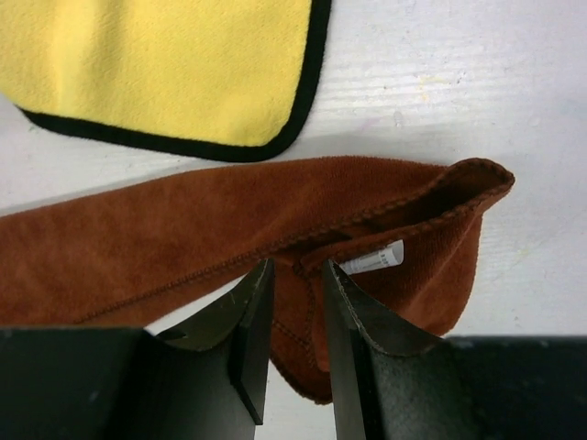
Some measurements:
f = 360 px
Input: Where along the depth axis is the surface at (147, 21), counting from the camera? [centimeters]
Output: 18.7 cm
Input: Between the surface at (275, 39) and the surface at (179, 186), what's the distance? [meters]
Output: 0.090 m
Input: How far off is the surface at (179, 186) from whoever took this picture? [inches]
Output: 7.6 in
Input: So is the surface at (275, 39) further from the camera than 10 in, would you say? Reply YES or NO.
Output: NO
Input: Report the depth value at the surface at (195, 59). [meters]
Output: 0.190 m
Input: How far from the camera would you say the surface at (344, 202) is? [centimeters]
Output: 16.5 cm
